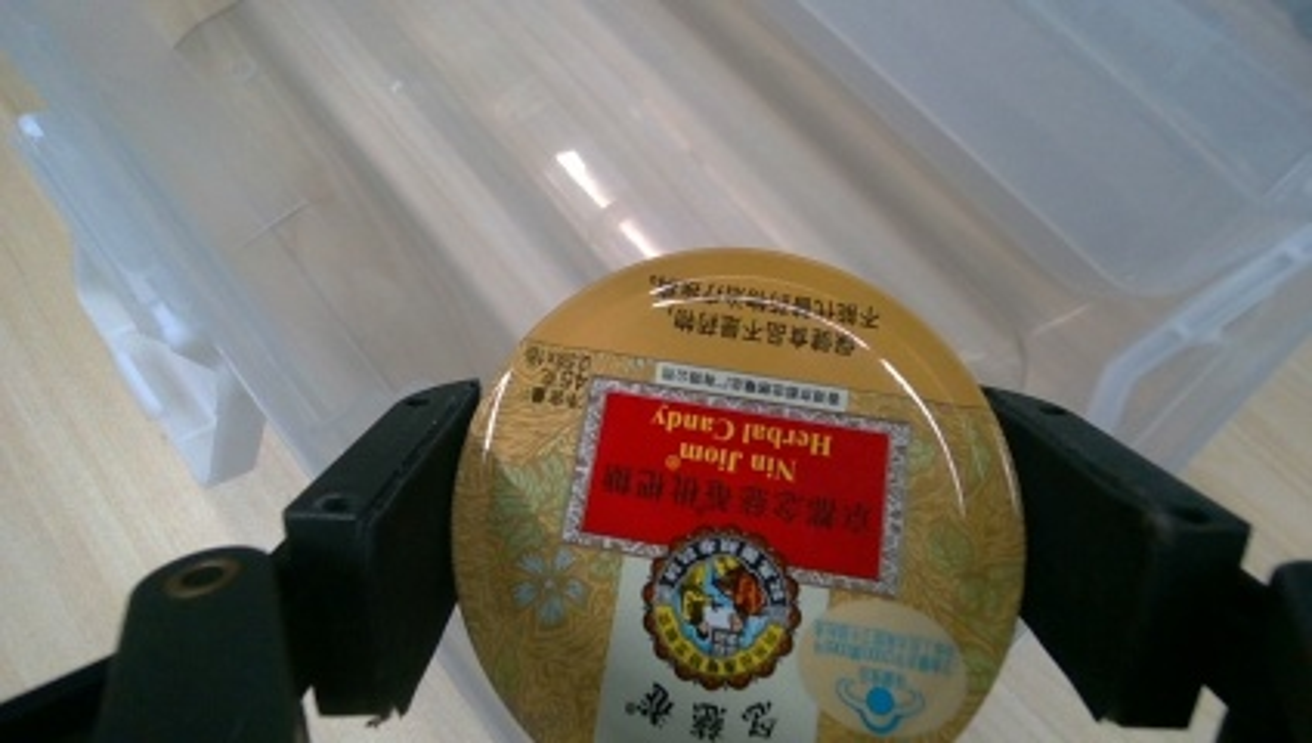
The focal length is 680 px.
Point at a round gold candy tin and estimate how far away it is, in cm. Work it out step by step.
Pixel: (741, 534)
Endpoints: (459, 495), (1016, 495)
Apparent size = 1016 - 459 = 557 px
True size ≈ 6.3 cm
Depth = focal length * true size / apparent size = 680 * 6.3 / 557 = 7.7 cm
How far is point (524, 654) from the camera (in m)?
0.07
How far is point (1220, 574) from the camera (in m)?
0.06
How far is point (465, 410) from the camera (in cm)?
8.7
